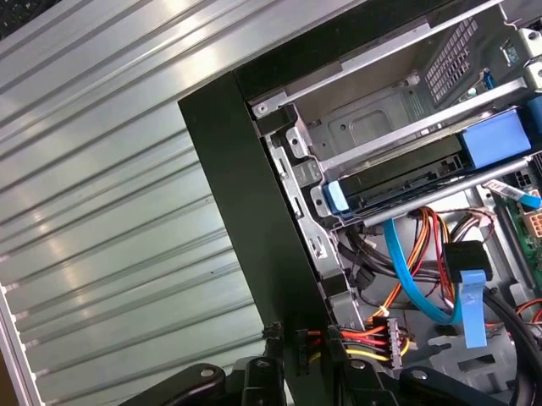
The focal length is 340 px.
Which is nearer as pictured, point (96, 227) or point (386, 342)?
point (386, 342)

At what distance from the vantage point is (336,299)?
173 millimetres

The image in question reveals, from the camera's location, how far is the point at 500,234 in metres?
0.30

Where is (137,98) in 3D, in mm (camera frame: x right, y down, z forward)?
(-152, -124, 381)

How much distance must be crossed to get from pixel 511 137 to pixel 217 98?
15.0cm

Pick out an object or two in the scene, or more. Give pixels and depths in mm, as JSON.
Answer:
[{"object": "black case wall", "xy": [255, 212], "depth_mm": 176}, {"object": "metal drive cage", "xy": [381, 118], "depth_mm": 322}, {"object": "disk", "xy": [406, 179], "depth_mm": 178}]

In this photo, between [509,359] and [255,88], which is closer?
[255,88]

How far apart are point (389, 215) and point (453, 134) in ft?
0.17

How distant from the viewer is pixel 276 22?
345mm

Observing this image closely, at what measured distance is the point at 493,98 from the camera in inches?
6.54

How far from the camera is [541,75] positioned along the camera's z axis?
0.16m

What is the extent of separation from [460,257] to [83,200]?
405 millimetres

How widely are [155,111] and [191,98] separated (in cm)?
22.2

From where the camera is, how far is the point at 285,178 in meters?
0.18

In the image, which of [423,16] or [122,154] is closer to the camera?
[423,16]

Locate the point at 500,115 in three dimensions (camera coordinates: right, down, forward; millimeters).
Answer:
(113, -45, 163)

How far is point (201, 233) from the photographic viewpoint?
37.1 centimetres

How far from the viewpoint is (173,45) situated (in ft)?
1.21
